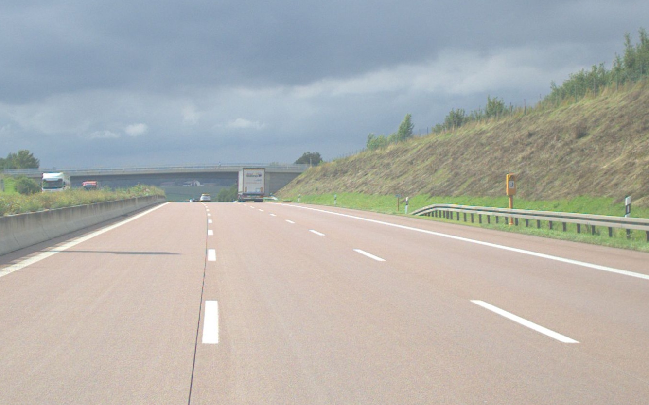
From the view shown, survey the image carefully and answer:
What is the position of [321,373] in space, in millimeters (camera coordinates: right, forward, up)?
(-22, 13387, -1365)

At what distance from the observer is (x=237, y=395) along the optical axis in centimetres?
1193

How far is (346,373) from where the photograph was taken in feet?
43.8

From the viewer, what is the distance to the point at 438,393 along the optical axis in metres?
12.1

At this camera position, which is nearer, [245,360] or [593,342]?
[245,360]

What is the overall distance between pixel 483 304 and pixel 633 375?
25.3 ft

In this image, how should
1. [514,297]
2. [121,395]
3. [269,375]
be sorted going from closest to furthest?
[121,395], [269,375], [514,297]

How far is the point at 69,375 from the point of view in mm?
13121

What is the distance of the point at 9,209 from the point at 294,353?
23880 millimetres

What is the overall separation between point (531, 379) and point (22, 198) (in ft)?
92.5

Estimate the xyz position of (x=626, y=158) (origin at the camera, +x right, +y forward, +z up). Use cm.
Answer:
(1344, 7472, 194)

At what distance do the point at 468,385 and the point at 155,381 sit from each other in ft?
7.80

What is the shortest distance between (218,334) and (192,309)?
3294 mm

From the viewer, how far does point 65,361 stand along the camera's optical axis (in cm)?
1406

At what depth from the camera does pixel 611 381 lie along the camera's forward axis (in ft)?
42.8

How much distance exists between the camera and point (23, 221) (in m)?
38.9

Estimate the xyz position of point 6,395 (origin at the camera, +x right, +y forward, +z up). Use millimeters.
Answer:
(-2251, 11739, -1360)

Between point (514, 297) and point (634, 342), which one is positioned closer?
point (634, 342)

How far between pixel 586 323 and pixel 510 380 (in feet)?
18.5

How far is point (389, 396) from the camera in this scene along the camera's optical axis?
468 inches

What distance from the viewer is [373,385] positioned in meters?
12.6

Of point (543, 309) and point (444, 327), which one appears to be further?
point (543, 309)

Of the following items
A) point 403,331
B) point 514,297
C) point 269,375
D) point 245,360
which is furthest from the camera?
point 514,297
